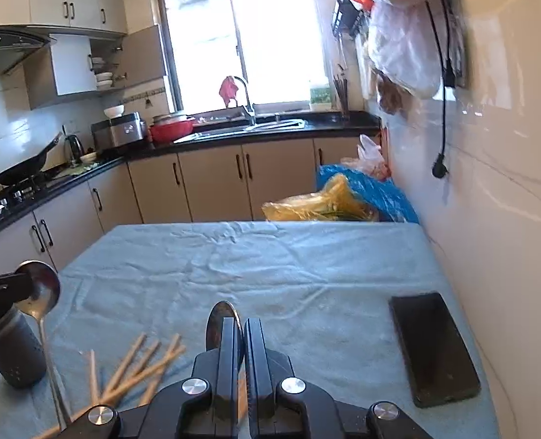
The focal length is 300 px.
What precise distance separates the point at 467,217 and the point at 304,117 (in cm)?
151.5

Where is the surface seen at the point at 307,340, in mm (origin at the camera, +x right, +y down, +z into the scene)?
(44, 136, 317)

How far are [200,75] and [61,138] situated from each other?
111.0 centimetres

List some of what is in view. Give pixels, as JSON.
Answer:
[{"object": "spoon", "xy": [219, 319]}]

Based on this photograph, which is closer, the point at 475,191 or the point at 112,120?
the point at 475,191

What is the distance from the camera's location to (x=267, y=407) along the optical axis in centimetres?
7.0

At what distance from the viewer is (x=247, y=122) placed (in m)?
1.91

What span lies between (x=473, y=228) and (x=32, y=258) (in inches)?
57.28

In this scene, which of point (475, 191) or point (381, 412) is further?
point (475, 191)

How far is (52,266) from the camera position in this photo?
1.06 metres

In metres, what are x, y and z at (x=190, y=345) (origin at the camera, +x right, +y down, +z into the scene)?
(-0.092, 0.147, 0.320)

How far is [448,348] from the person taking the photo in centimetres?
26.3

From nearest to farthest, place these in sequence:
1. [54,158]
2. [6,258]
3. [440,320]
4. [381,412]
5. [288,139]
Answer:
[381,412] → [440,320] → [6,258] → [288,139] → [54,158]

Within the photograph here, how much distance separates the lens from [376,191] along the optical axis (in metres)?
0.89

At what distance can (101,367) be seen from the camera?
283 mm

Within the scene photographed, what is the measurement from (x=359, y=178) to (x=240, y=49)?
1484 millimetres

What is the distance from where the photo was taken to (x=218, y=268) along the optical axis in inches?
18.66

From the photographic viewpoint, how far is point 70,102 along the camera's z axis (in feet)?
5.51
